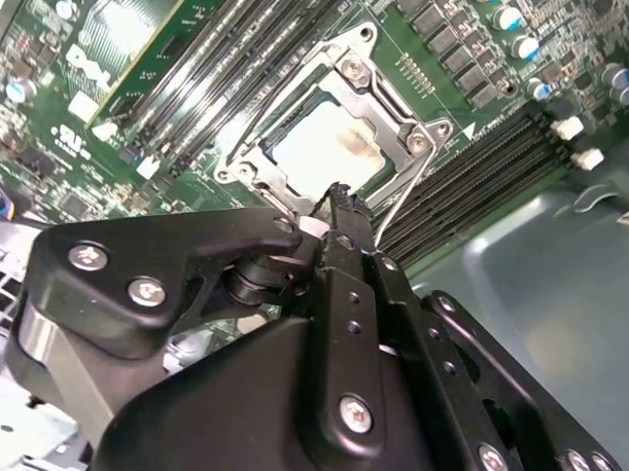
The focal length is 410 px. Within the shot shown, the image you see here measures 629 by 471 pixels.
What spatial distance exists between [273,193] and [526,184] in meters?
0.128

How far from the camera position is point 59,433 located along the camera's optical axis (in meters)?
0.196

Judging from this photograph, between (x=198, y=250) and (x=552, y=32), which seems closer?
(x=198, y=250)

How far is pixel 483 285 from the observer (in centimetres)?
20.4

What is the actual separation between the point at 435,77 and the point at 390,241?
8.7 centimetres

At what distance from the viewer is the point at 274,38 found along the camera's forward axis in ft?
0.558

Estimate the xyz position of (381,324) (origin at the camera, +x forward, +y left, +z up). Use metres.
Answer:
(0.105, -0.017, -0.023)

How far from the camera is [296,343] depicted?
3.15 inches

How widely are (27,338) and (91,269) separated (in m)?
0.018

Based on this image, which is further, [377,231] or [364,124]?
[377,231]

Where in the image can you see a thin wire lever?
(404, 195)

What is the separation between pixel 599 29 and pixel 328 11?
0.111 metres

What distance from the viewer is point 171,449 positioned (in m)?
0.051

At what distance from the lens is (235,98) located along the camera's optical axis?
0.603 feet

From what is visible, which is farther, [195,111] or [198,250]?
[195,111]

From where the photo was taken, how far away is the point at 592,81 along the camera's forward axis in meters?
0.179

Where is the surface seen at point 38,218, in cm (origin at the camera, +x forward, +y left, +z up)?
(22.3, 15.2, 0.9)

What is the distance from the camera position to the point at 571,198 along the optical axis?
0.199 m
